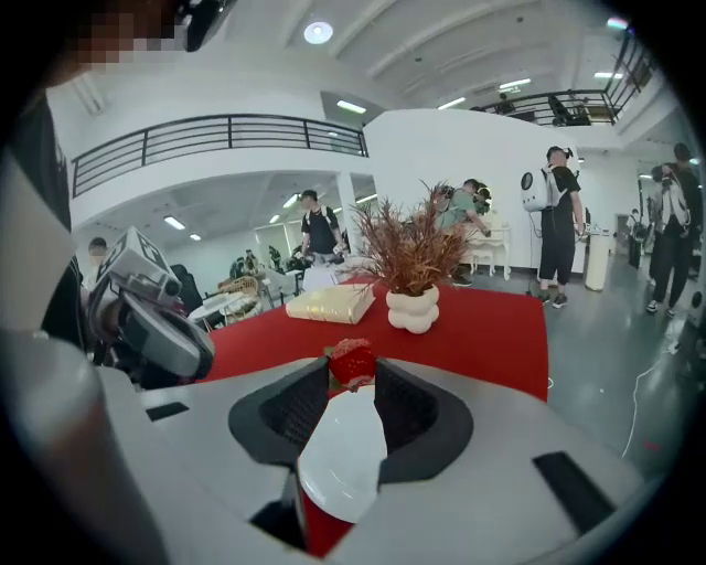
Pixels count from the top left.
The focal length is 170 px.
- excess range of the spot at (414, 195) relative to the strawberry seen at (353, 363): 2.86 m.
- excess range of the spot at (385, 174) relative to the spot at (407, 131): 0.70 m.
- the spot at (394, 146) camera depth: 2.90 m.
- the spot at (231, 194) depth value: 2.89 m.
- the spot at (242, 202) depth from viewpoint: 3.42 m.
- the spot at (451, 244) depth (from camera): 0.24 m.
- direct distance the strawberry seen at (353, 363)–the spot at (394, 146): 4.08 m.
